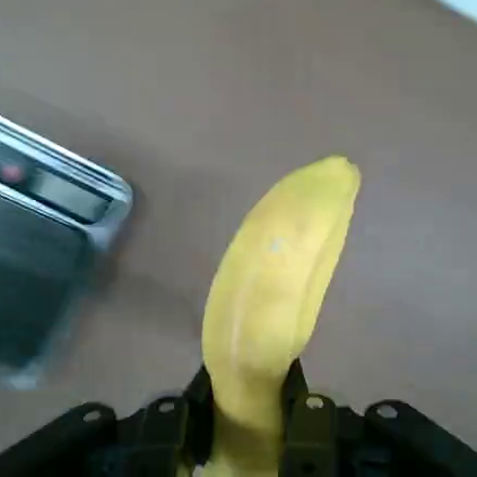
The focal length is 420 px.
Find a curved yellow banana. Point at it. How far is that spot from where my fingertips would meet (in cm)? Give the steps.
Where the fingertips would meet: pixel (256, 366), depth ≈ 15.6 cm
Curved yellow banana: pixel (279, 263), depth ≈ 13.1 cm
Ahead = object depth - fingertip depth = 13.1 - 15.6 = -2.5 cm
Right of the fingertips ≈ 0.9 cm
Down from the fingertips ≈ -4.1 cm
Total distance = √(ahead² + right² + down²) = √((-2.5)² + 0.9² + (-4.1)²) = 4.9 cm
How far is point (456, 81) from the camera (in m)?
0.418
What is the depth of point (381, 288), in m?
0.418
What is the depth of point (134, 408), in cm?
39.9
